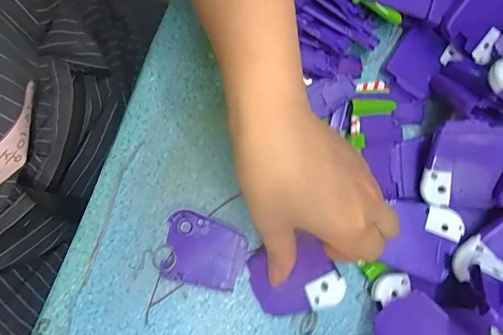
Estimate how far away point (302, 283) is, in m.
0.289
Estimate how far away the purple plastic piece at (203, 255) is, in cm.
30.9
